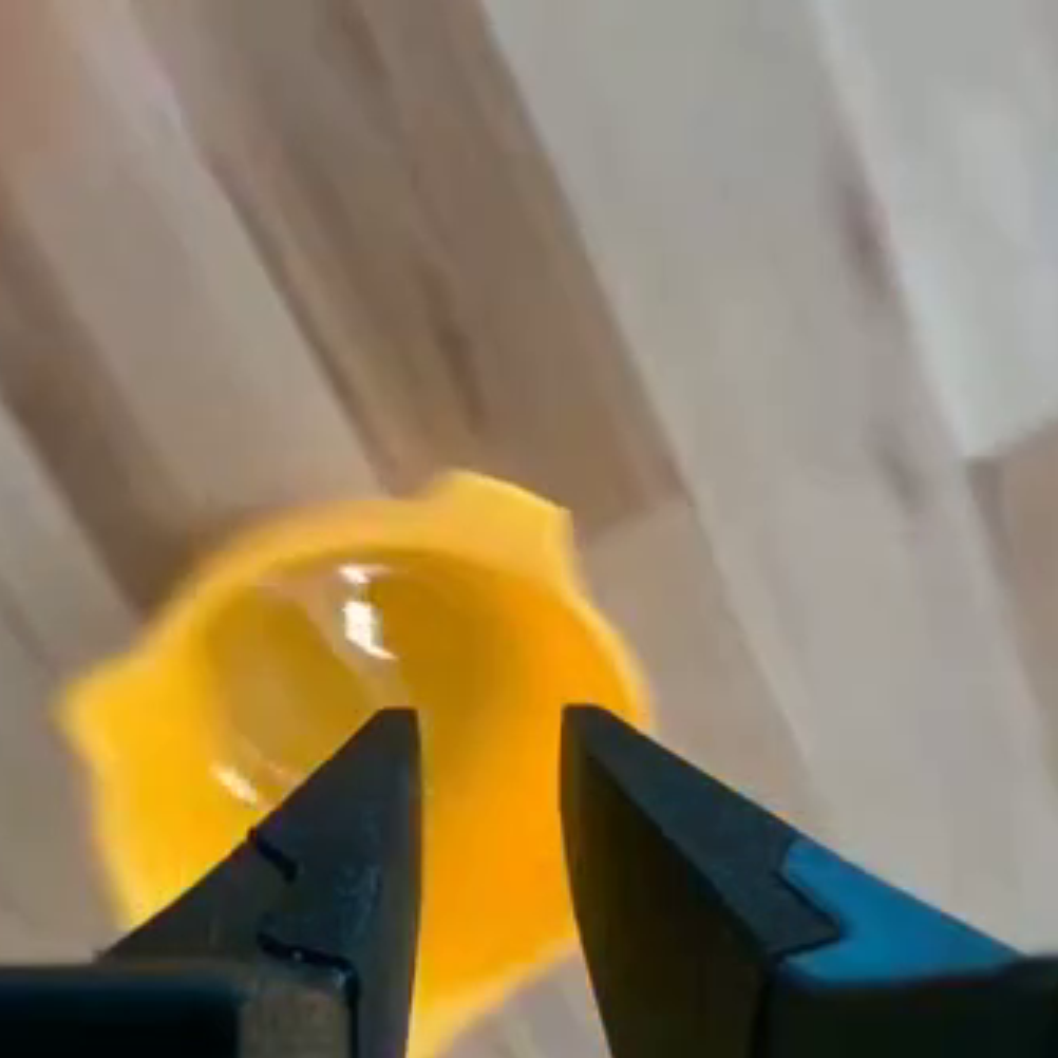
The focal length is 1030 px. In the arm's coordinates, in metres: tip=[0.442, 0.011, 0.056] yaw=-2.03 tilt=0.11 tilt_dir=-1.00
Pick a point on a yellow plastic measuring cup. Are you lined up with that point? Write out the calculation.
Yellow plastic measuring cup: at (378, 603)
Going straight down, the gripper lands at: (449, 606)
Gap right in the image ≈ -0.011 m
Gap up in the image ≈ -0.001 m
Image right, in the arm's axes = (cos(yaw), sin(yaw)) = (cos(-2.03), sin(-2.03)) = (-0.443, -0.896)
Image up, in the arm's axes = (-sin(yaw), cos(yaw)) = (0.896, -0.443)
Move = gap right × image right + gap up × image up = -0.011 × (-0.443, -0.896) + (-0.001) × (0.896, -0.443) = (0.004, 0.010) m
Target = tip + move = (0.442, 0.011) + (0.004, 0.010) = (0.446, 0.021) m
Distance to move = √(0.004² + 0.010²) = 0.011 m
Lined up (within 0.02 m)? 0.011 < 0.02, so yes
